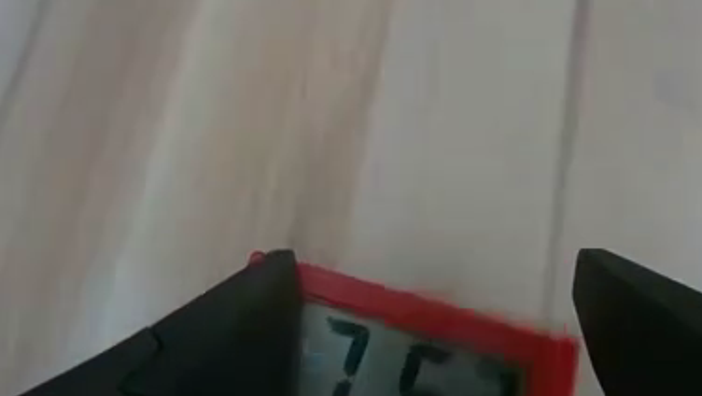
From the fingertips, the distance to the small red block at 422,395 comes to 21 mm.
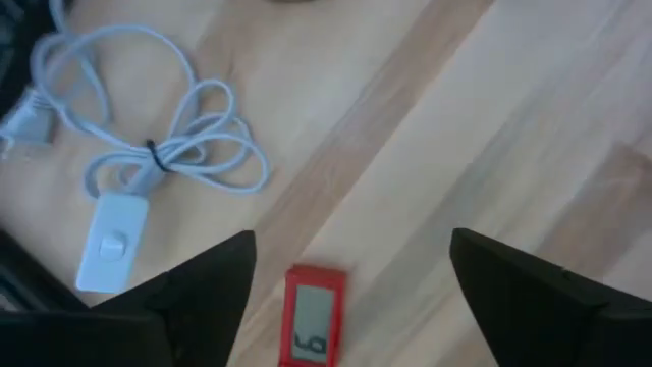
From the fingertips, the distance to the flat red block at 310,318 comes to 107 mm.
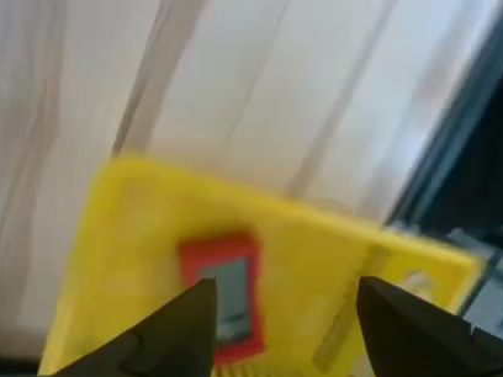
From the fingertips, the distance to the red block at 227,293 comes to 77 mm.
